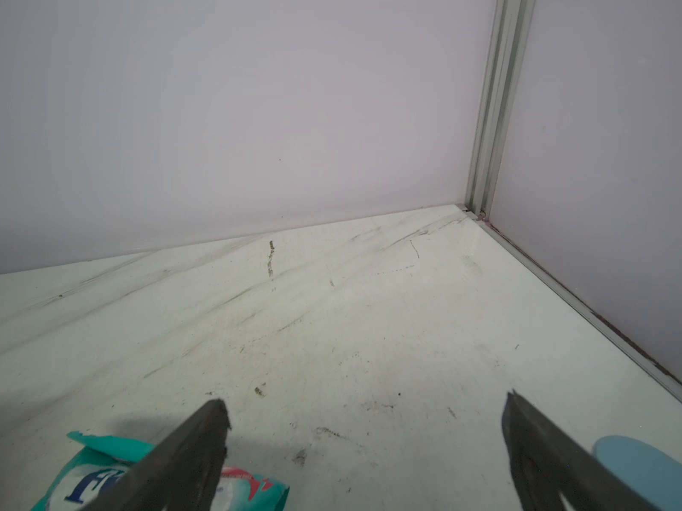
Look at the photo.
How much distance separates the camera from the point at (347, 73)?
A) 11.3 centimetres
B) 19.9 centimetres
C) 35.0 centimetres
C
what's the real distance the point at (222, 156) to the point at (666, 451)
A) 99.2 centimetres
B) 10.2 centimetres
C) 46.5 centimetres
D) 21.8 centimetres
C
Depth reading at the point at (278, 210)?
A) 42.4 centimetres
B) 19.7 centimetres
A
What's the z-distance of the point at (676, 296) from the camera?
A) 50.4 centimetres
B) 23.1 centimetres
B
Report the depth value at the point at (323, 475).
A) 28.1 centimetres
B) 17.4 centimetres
B
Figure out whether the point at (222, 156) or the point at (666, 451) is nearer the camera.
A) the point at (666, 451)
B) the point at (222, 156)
A
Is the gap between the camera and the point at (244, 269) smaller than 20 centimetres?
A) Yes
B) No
B
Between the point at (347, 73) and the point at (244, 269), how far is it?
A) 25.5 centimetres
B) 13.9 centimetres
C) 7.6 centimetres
A
